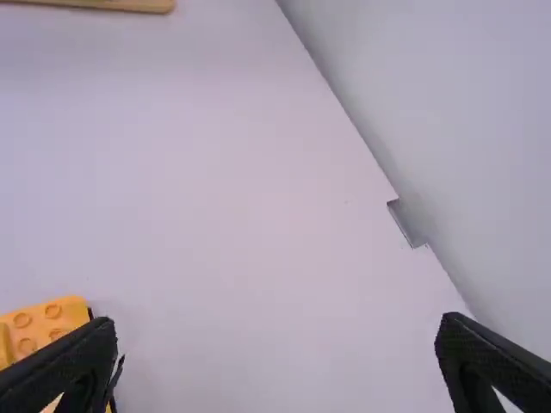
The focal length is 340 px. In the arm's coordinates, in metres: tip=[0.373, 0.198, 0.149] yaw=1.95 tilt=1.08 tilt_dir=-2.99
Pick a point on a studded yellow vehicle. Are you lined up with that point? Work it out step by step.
Studded yellow vehicle: at (73, 313)
Spot straight below the gripper: (178, 391)
Gap right in the picture ≈ -0.076 m
Gap up in the picture ≈ 0.039 m
Picture right, in the arm's axes = (cos(yaw), sin(yaw)) = (cos(1.95), sin(1.95)) = (-0.370, 0.929)
Picture up, in the arm's axes = (-sin(yaw), cos(yaw)) = (-0.929, -0.370)
Move = gap right × picture right + gap up × picture up = -0.076 × (-0.370, 0.929) + 0.039 × (-0.929, -0.370) = (-0.008, -0.085) m
Goal = tip + move = (0.373, 0.198) + (-0.008, -0.085) = (0.365, 0.113) m
Length of the move = √((-0.008)² + (-0.085)²) = 0.085 m
Lined up (within 0.02 m)? 0.085 ≥ 0.02, so no
